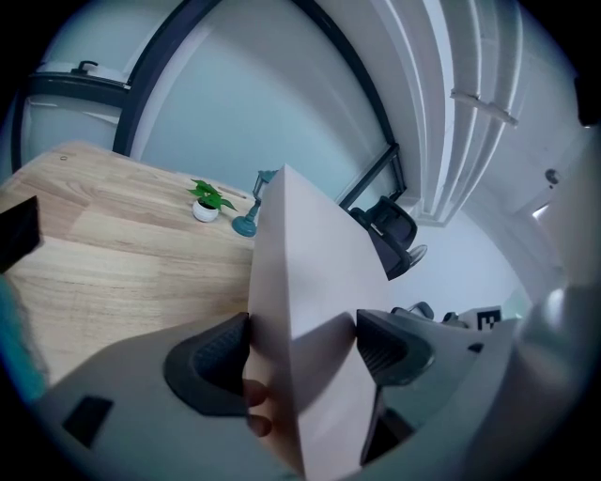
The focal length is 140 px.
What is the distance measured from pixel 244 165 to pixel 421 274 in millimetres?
2991

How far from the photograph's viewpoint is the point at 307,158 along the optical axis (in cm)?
92.4

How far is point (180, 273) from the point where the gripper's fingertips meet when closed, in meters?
0.218

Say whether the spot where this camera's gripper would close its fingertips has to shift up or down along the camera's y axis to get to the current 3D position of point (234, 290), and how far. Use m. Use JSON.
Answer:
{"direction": "down", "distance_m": 0.039}

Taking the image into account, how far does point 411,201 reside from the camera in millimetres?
1625

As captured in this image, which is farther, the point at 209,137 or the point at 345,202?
the point at 345,202

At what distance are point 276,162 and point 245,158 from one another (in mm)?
203

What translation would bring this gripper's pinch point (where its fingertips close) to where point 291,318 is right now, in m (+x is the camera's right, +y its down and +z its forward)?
(-0.013, -0.014, -0.044)

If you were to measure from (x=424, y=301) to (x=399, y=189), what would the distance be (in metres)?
1.977

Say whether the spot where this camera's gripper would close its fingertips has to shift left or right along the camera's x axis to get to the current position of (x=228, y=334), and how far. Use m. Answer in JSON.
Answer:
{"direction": "left", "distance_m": 0.044}

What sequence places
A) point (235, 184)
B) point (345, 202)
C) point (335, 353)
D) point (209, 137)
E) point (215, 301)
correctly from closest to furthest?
point (335, 353) → point (215, 301) → point (209, 137) → point (235, 184) → point (345, 202)

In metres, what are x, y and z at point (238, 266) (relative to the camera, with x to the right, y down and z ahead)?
(-0.133, 0.056, 0.281)

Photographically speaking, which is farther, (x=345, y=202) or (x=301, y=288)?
(x=345, y=202)

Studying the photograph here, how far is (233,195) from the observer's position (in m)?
0.496

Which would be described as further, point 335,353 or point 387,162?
point 387,162

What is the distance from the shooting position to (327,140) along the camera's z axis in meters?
0.881

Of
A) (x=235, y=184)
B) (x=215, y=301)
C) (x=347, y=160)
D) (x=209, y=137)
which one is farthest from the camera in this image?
(x=347, y=160)

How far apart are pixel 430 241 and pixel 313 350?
303.5 centimetres

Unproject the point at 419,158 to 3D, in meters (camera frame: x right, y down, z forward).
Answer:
(1.064, -0.739, 0.954)

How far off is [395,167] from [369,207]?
0.578m

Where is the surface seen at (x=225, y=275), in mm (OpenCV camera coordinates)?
(-143, 68, 246)

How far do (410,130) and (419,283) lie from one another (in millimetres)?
2424

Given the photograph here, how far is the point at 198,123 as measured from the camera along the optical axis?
1.612ft

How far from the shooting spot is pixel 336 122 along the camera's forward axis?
0.803 metres

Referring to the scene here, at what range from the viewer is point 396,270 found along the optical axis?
0.651 m

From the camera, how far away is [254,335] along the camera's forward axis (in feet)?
0.253

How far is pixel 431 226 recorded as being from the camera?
2046mm
